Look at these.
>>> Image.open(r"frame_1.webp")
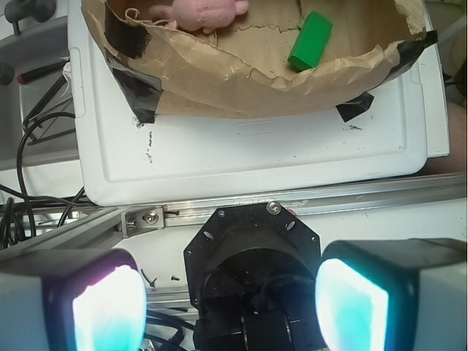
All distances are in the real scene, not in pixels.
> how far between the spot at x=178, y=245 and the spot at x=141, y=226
I get 1.9 inches.
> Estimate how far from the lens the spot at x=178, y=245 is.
I'd say 11.3 inches.
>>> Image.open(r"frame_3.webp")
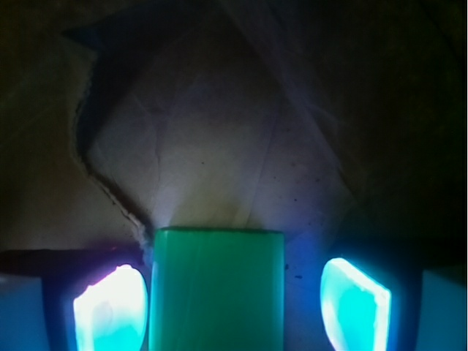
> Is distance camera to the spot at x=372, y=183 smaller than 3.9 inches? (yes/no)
Yes.
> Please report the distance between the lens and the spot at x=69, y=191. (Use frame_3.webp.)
3.1 inches or so.
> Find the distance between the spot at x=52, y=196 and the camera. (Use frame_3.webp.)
Roughly 3.1 inches.
